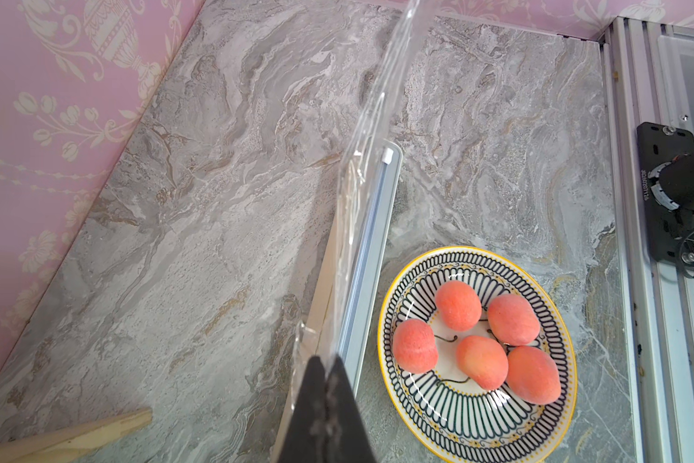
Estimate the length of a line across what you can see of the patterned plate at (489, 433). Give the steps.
Real span ≈ 20.6 cm
Edges: (393, 402), (561, 318)
Apparent span = sqrt((561 - 393)^2 + (402 - 318)^2) = 188 px
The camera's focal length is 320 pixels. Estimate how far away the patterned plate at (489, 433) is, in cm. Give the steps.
Depth = focal length * real span / apparent span = 320 * 20.6 / 188 = 35.1 cm
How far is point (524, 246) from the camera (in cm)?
41.3
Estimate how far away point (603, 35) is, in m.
0.591
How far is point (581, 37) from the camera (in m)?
0.607
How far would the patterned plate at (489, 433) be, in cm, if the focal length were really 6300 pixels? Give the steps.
Depth = focal length * real span / apparent span = 6300 * 20.6 / 188 = 690.3 cm
